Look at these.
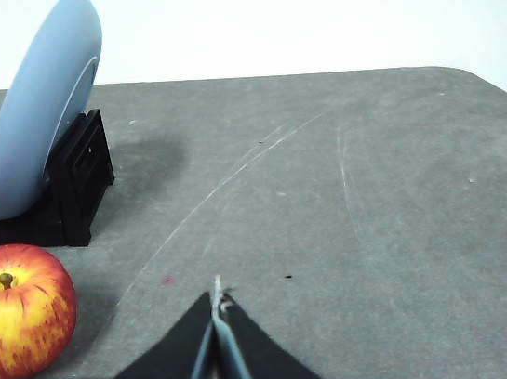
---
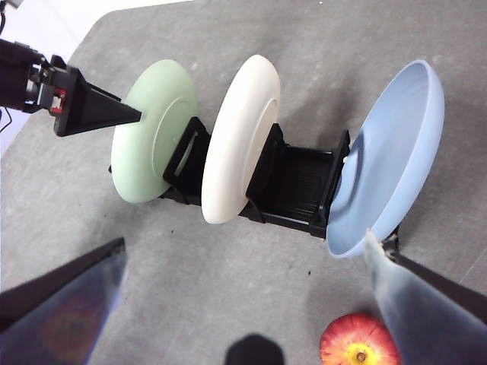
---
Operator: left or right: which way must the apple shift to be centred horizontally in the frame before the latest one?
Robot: right
